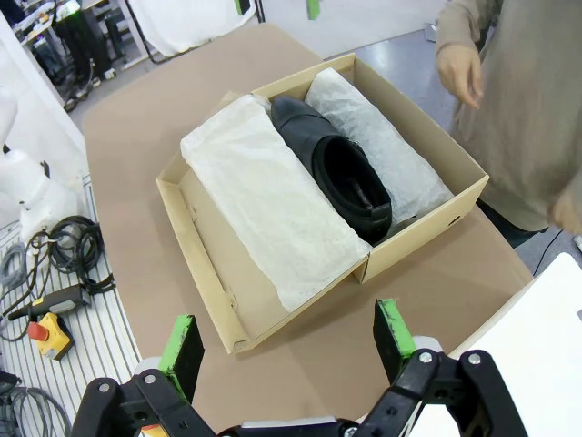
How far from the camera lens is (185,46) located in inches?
91.22

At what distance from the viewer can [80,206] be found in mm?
751

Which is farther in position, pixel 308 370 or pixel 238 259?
pixel 238 259

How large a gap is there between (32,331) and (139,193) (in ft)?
1.274

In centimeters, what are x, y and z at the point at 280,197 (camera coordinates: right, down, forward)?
(-1.5, -3.8, 43.6)

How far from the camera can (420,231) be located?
402 millimetres

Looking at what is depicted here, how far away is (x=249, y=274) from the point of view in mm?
489

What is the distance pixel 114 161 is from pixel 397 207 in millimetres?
585

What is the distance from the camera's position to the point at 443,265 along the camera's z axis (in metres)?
0.461

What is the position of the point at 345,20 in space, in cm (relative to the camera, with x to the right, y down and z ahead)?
(45.1, -172.7, 238.0)

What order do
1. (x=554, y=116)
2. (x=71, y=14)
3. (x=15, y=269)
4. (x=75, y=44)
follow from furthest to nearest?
(x=75, y=44) > (x=71, y=14) > (x=15, y=269) > (x=554, y=116)

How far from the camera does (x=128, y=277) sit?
509 mm

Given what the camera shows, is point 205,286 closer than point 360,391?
No

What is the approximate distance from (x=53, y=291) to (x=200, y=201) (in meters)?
0.482

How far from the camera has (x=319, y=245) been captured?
1.298 feet

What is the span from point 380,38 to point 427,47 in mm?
387

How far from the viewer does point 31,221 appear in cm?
62.8

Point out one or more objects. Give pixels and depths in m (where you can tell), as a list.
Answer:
- shoe (336, 163): 0.430 m
- box (416, 244)
- stop button (51, 331): 0.555 m
